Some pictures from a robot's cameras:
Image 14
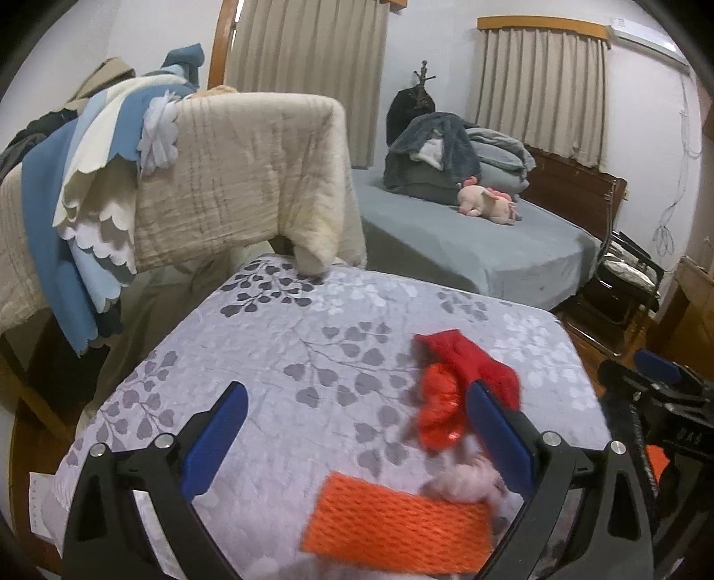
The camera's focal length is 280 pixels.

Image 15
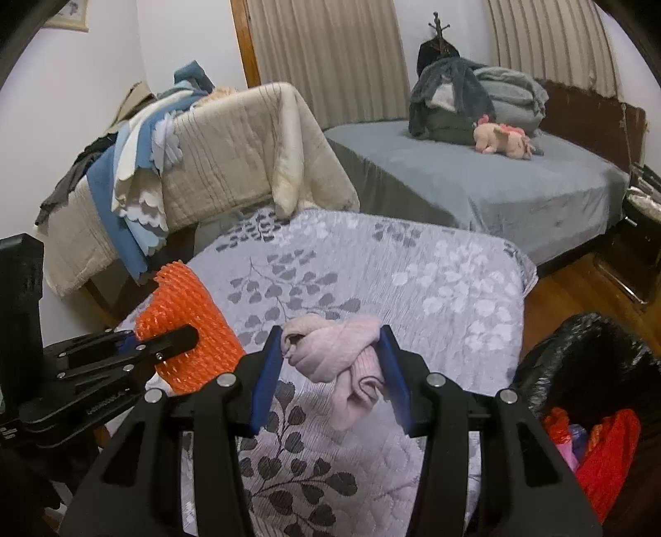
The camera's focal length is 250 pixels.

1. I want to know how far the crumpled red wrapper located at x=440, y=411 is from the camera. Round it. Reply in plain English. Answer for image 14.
I'd say 0.21 metres.
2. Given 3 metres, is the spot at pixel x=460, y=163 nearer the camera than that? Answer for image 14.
yes
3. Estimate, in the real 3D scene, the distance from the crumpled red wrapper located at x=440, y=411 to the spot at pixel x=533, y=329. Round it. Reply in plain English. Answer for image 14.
I'd say 0.27 metres.
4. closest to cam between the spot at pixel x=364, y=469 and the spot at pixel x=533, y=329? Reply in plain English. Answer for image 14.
The spot at pixel x=364, y=469 is in front.
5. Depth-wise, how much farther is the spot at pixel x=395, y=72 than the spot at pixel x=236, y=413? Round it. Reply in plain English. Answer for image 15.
by 1.89 metres
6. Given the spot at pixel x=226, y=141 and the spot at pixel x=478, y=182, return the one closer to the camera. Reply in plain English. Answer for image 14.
That's the spot at pixel x=226, y=141.
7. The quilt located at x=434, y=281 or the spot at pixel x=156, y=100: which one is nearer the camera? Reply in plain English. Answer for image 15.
I'd say the quilt located at x=434, y=281.
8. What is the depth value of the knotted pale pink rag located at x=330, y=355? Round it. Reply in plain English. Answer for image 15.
The camera is 0.11 metres from the knotted pale pink rag located at x=330, y=355.
